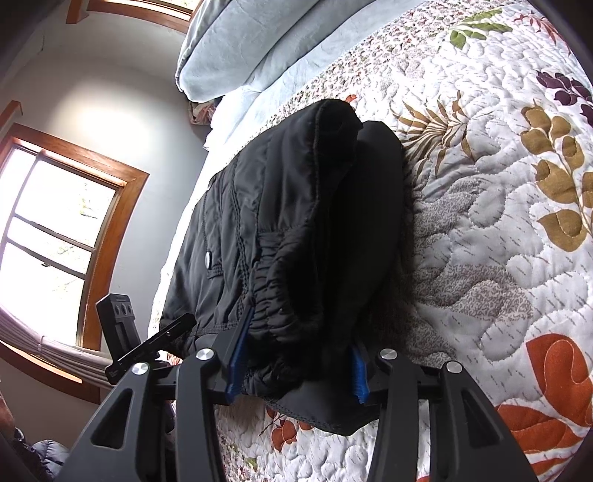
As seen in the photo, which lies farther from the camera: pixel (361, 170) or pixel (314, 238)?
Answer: Pixel (361, 170).
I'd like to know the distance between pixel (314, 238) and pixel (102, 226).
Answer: My estimate is 179.3 cm.
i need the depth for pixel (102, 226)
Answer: Its depth is about 119.1 cm.
